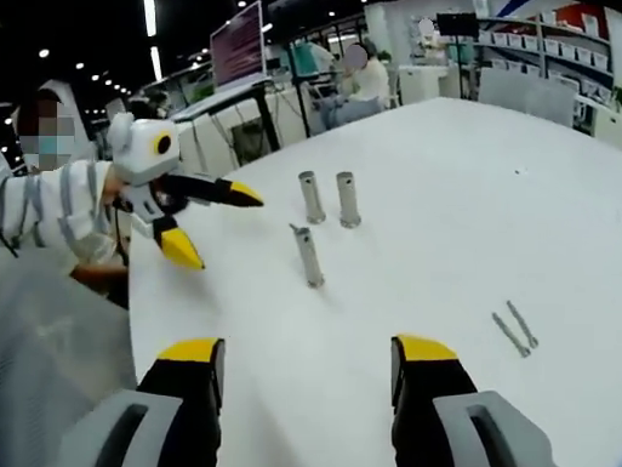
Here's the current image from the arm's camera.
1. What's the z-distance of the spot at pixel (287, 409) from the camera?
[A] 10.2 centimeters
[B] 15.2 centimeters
B
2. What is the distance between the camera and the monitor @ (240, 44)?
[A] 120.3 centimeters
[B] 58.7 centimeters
B
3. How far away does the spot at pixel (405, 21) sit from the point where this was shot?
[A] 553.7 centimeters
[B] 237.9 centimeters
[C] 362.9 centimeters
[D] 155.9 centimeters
C
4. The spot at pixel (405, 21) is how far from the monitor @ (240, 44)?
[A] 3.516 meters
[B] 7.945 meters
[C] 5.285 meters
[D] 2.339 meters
C
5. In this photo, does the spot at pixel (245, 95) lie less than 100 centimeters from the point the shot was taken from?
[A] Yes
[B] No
A
